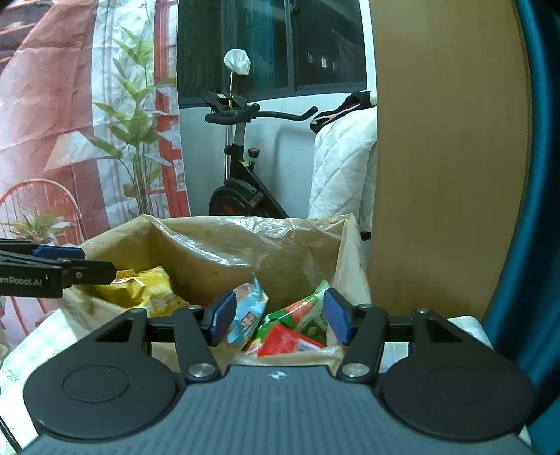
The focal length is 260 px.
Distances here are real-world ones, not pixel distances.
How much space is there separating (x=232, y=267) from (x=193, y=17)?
1.823 m

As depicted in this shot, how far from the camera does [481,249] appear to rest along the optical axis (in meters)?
0.387

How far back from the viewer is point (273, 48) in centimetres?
134.5

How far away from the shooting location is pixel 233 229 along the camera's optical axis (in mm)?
318

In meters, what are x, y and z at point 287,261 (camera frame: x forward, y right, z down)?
(0.308, 0.009, 0.034)

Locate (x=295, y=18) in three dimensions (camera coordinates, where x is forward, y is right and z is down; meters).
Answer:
(1.145, 0.093, -1.266)

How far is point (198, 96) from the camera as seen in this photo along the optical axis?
1.441 meters

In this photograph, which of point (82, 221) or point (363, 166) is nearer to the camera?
point (363, 166)

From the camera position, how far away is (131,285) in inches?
10.05

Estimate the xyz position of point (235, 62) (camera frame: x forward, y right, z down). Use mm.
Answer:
(1369, -278, -1073)

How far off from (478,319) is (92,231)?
1.253 m

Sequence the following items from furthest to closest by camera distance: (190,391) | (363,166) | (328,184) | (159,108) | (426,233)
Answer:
1. (159,108)
2. (328,184)
3. (363,166)
4. (426,233)
5. (190,391)

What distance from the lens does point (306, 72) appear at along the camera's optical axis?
49.34 inches

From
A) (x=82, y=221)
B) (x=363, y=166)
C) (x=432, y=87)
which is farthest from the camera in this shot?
(x=82, y=221)

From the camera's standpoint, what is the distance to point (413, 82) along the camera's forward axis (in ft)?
1.223

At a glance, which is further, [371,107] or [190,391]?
[371,107]

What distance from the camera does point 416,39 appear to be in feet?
1.074

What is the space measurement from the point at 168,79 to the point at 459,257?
3.864 ft

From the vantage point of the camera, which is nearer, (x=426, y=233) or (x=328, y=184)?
(x=426, y=233)

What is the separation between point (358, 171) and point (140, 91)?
0.883m

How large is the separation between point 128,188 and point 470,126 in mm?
1104

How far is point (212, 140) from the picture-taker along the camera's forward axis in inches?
59.44

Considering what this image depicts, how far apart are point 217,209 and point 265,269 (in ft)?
3.859
